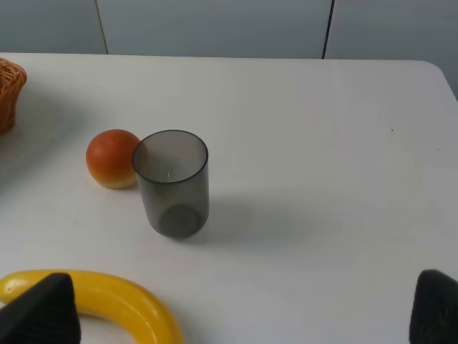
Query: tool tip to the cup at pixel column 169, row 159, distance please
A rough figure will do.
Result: Approx. 32cm
